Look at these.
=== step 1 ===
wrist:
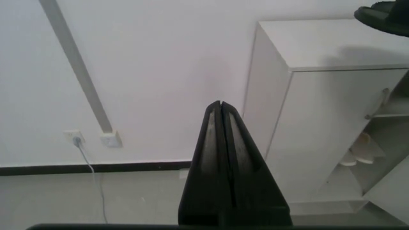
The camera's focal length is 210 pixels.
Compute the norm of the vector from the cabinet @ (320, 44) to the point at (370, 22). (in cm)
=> Approx. 16.7 cm.
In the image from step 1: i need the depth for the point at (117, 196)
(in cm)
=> Approx. 90.4 cm.
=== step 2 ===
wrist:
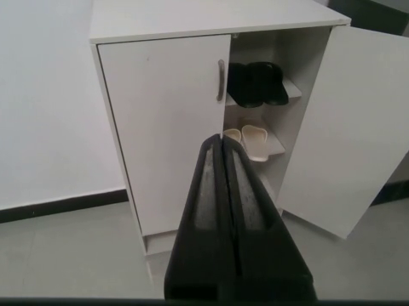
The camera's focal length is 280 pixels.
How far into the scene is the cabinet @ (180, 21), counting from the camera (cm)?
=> Approx. 46.3 cm.
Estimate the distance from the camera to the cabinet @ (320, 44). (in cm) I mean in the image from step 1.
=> Approx. 41.6 cm.
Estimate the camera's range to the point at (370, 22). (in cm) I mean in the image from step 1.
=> Approx. 25.4 cm.
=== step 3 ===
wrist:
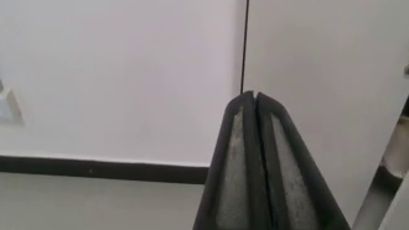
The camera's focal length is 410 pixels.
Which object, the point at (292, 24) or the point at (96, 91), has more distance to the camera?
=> The point at (96, 91).
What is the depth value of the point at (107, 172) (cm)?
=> Approx. 104.8 cm.
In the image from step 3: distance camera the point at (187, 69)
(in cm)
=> Approx. 82.6 cm.
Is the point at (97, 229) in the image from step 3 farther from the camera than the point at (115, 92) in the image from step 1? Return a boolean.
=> True
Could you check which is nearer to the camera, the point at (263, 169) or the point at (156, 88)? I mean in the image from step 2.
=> The point at (156, 88).
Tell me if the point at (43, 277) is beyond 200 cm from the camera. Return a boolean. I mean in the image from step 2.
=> False
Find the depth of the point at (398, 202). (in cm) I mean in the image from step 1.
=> Approx. 69.3 cm.
